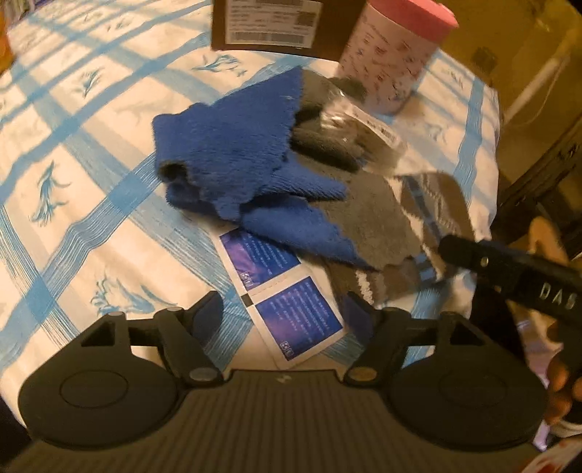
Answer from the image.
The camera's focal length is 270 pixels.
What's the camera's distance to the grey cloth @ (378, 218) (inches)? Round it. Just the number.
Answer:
7
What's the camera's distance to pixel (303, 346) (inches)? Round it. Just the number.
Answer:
6
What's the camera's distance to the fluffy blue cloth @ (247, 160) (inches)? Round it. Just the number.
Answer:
6
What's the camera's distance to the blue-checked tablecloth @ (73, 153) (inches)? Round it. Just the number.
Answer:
7
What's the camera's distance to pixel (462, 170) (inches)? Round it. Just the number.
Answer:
10
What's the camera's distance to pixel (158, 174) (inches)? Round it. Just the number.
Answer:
5
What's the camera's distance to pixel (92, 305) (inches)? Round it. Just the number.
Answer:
5
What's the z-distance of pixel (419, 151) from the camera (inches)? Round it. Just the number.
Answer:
10
